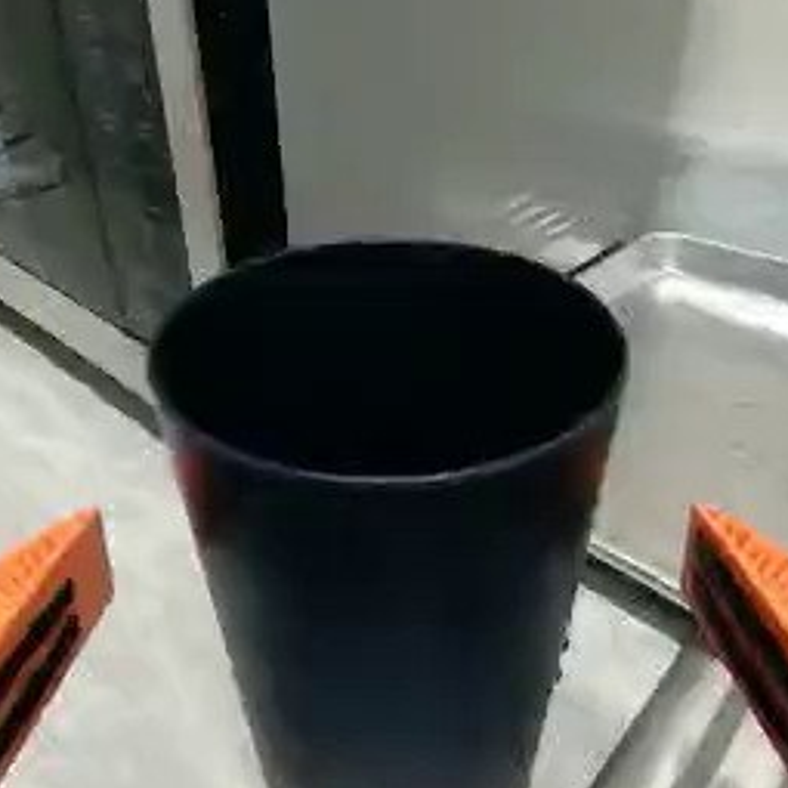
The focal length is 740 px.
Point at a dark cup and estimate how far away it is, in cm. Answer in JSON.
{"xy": [384, 409], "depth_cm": 18.7}
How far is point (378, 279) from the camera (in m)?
0.17
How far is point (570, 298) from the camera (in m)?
0.15
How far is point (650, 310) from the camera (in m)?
0.49
